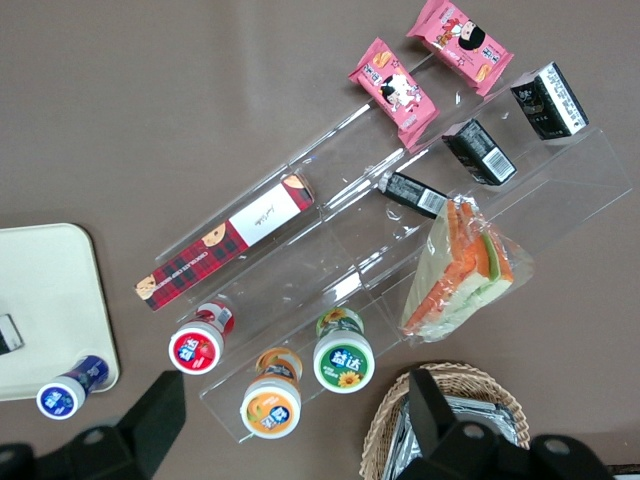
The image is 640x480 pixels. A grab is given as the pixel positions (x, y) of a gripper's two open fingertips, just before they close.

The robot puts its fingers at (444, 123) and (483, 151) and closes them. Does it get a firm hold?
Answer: No

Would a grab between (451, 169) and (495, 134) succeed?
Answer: Yes

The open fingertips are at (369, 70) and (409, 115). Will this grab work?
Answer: No

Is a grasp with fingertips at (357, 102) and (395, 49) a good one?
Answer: Yes

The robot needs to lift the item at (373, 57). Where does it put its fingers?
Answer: [[371, 117], [409, 68]]

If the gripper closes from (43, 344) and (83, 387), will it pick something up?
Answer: No

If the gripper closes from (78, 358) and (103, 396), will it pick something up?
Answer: No

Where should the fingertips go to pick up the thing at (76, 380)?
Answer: [[51, 371], [90, 407]]

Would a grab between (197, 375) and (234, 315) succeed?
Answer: Yes

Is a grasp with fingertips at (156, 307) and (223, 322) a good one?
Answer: No

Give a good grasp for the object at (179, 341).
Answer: [[174, 320], [231, 357]]

